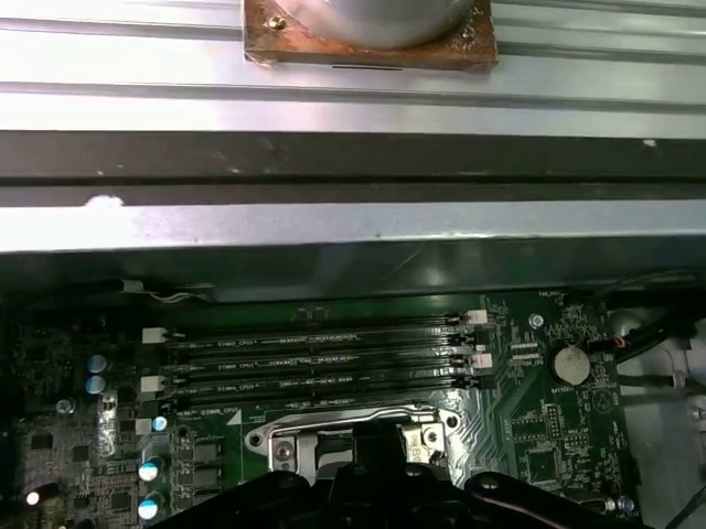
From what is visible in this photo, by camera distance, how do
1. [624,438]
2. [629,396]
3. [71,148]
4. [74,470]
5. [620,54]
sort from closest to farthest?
1. [71,148]
2. [74,470]
3. [624,438]
4. [629,396]
5. [620,54]

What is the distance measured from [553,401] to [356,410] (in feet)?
0.337

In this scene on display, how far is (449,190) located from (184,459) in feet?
0.586

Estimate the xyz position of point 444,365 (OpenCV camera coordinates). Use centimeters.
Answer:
(4.6, 4.8, 21.6)

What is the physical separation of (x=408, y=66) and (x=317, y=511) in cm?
25.5

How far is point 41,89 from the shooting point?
9.26 inches

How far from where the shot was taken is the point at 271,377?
0.204 metres

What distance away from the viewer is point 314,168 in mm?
69

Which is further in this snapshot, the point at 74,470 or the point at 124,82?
the point at 124,82

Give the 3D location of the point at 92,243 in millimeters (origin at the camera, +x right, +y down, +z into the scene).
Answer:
(-38, -4, 64)

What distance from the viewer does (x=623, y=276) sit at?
0.680 feet

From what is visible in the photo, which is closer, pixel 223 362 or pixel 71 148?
pixel 71 148

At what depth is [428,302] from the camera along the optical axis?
0.223m

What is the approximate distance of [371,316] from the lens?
0.217 meters

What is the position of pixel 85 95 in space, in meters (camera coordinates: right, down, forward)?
(-0.146, -0.096, 0.239)

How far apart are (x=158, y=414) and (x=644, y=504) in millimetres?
254

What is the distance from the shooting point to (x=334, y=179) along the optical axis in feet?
0.231

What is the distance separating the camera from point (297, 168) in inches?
2.71

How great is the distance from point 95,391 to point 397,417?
135 mm

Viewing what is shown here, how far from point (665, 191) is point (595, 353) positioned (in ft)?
0.588

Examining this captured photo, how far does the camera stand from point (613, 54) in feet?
0.973

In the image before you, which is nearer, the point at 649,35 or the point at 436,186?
the point at 436,186

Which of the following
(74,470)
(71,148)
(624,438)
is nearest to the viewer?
(71,148)
